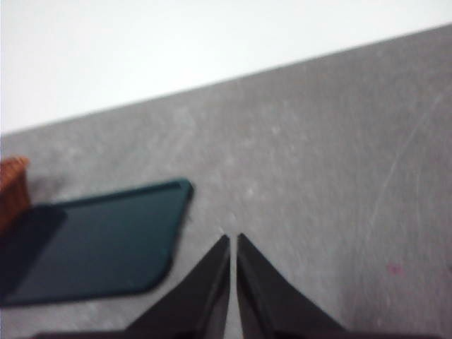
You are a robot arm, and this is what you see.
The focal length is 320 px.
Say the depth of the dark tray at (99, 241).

approximately 14.3 inches

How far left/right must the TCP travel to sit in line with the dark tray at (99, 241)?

left by 5.9 inches

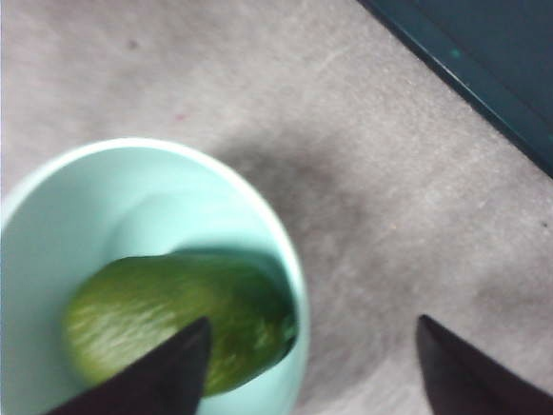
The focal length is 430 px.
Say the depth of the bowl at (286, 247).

approximately 5.2 inches

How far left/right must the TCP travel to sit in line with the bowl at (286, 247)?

left by 0.4 inches

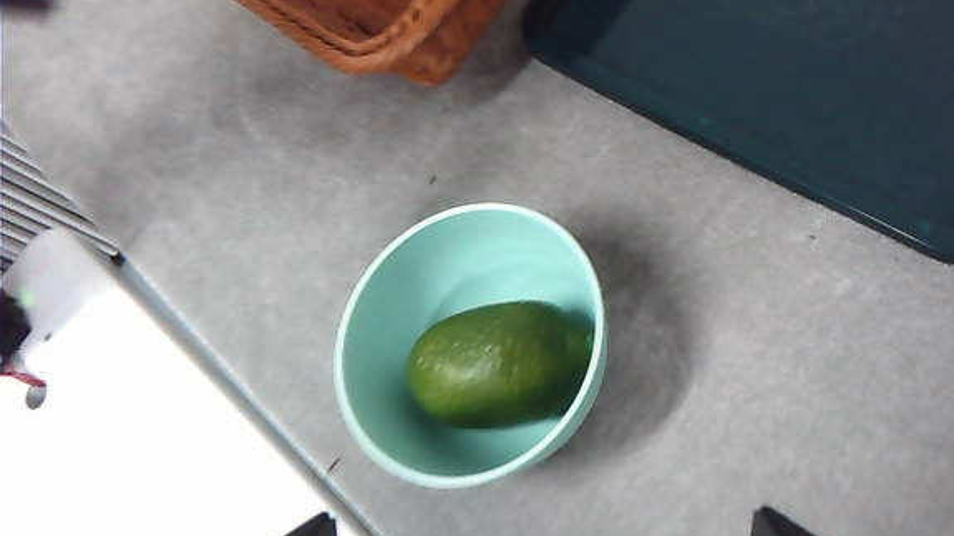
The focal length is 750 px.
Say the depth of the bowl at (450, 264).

approximately 13.7 inches

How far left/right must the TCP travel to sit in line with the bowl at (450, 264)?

left by 1.7 inches

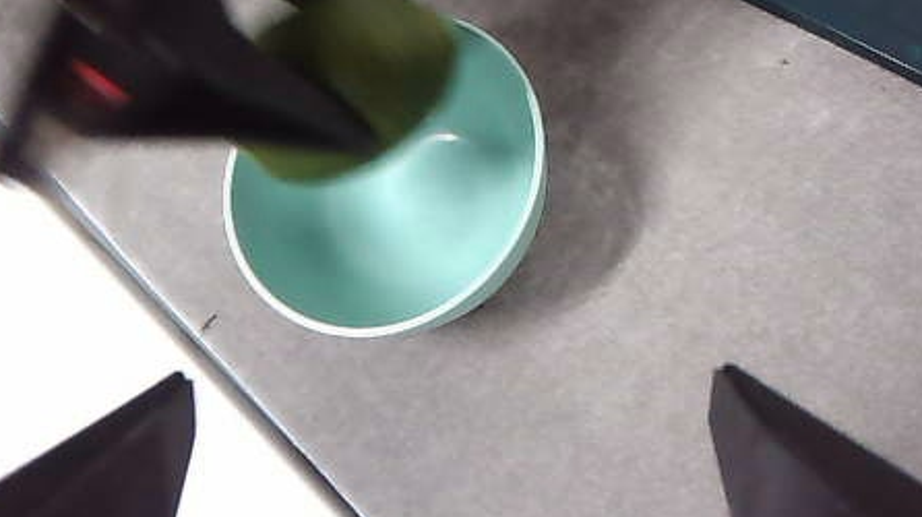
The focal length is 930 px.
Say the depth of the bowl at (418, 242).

approximately 14.4 inches

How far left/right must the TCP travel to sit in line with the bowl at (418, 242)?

left by 0.5 inches

